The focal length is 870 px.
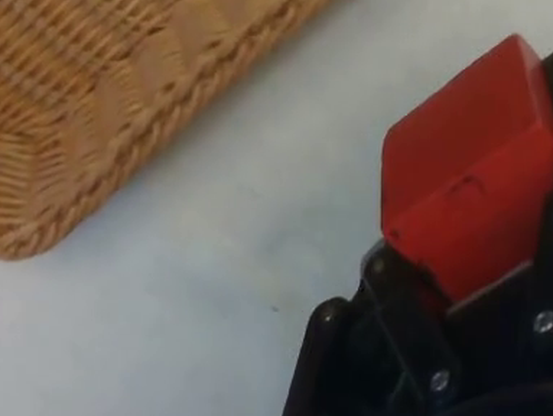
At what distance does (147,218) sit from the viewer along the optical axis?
17.79 inches

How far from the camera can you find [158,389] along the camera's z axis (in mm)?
498

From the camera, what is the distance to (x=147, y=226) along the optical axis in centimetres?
45.4

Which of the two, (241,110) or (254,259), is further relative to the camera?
(254,259)

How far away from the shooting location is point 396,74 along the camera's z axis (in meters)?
0.403

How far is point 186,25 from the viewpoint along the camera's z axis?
378mm

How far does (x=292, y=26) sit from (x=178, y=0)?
0.235 feet

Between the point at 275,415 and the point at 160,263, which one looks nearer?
the point at 160,263

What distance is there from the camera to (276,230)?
1.458 feet

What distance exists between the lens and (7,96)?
419mm

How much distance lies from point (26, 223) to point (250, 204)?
0.105 metres

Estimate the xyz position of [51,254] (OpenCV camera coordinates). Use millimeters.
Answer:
(-116, 25, 469)

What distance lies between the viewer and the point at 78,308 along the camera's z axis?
48.2 centimetres

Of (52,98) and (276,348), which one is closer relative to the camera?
(52,98)

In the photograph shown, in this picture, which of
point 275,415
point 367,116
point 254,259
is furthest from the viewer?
point 275,415

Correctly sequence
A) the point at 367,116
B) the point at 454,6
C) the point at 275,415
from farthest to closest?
the point at 275,415 > the point at 367,116 > the point at 454,6

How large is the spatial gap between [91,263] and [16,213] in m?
0.065

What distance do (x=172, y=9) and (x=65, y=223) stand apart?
10.3 cm

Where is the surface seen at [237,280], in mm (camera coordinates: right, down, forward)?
(-20, 38, 460)

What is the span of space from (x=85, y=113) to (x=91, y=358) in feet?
0.501

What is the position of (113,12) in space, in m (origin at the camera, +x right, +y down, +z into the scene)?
(-0.070, -0.084, 0.396)

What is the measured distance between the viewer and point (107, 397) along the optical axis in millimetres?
506

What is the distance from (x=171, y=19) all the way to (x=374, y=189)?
123 mm
